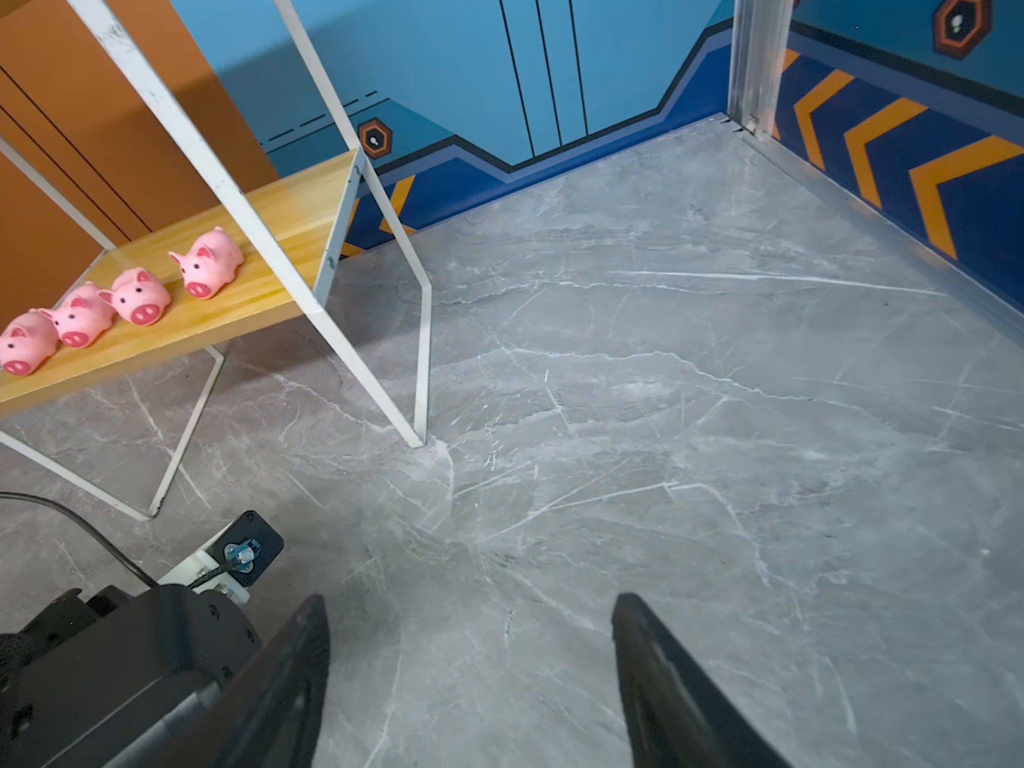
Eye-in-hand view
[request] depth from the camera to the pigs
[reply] 28.8 cm from the camera.
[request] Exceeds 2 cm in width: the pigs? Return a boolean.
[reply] true
